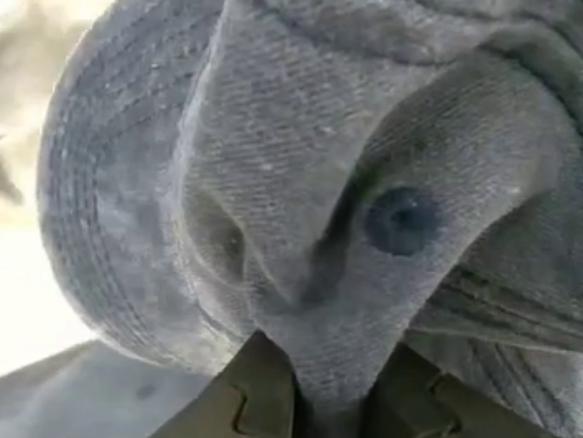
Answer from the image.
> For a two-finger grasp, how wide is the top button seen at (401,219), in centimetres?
1.1 cm
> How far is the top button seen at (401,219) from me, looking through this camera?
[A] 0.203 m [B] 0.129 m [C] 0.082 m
C
